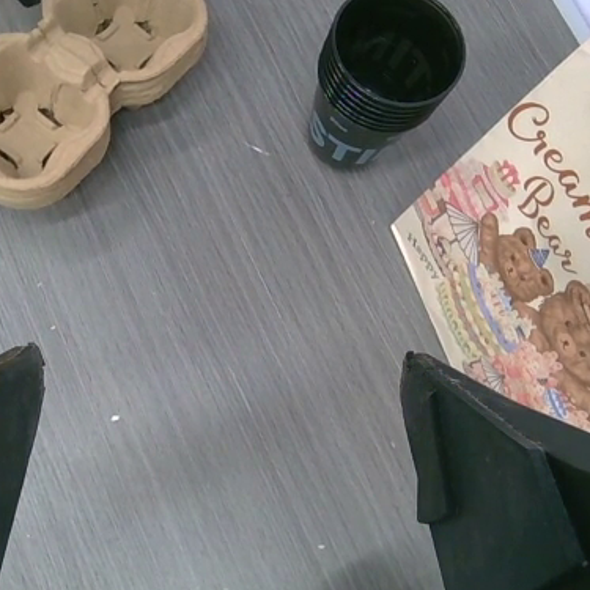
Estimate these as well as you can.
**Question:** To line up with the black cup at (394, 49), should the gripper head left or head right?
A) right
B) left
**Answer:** A

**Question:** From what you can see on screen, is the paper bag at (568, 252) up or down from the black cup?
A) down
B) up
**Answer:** A

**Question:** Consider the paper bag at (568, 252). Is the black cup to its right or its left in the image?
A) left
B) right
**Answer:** A

